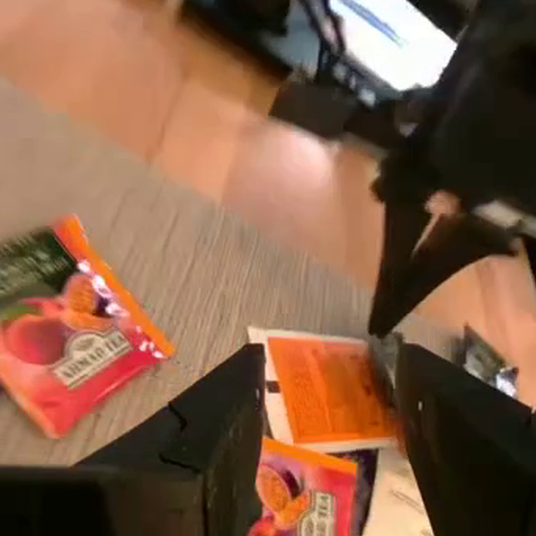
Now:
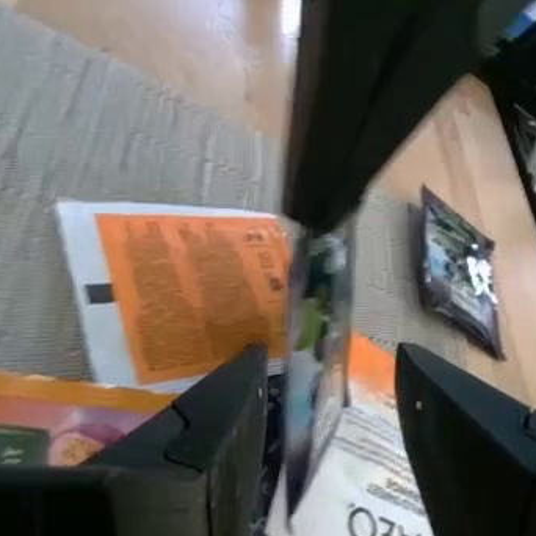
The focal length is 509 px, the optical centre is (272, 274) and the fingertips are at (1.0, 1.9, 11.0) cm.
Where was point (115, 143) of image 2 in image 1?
[275, 291]
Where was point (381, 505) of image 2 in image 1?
out of view
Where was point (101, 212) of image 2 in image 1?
[270, 336]
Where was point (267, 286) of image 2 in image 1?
[362, 391]
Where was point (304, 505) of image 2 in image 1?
[367, 533]
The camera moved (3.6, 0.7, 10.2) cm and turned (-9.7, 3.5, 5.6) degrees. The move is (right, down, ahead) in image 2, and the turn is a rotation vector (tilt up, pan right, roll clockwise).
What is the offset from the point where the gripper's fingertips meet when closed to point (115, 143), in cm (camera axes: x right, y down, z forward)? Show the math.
Same point in image 1: (275, 291)
Lens distortion: small
Without the rotation = (275, 291) rotated by (9.7, -3.5, -5.6) degrees = (241, 206)
Disparity in x = 241 - 115 = 126 px
Pixels from centre = 241 - 272 = -31 px
Depth = (focal length * move right - pixels from centre * move ahead) / disparity = (509 * 3.6 - (-31) * 10.2) / 126 = (1832.4 - (-316.2)) / 126 = 2148.6 / 126 = 17.1 cm
Right of the camera = (x - centre x) * depth / focal length = (115 - 272) * 17.1 / 509 = -5.3 cm
Down from the camera = (y - centre y) * depth / focal length = (143 - 274) * 17.1 / 509 = -4.4 cm
Offset = (right, down, depth) - fingertips = (-5.3, -4.4, 17.1) - (1.0, 1.9, 11.0) = (-6.3, -6.3, 6.1) cm
Would closing now pinch that exact spot? no
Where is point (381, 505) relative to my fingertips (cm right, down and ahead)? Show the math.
Same point in image 1: out of view, so can't triangulate
Estimated depth ≈ 15.6 cm
Right of the camera = (x - centre x) * depth / focal length = (381 - 272) * 15.6 / 509 = 3.3 cm
Down from the camera = (y - centre y) * depth / focal length = (505 - 274) * 15.6 / 509 = 7.1 cm
Offset = (right, down, depth) - fingertips = (3.3, 7.1, 15.6) - (1.0, 1.9, 11.0) = (2.3, 5.2, 4.6) cm
Would closing now pinch that exact spot? no
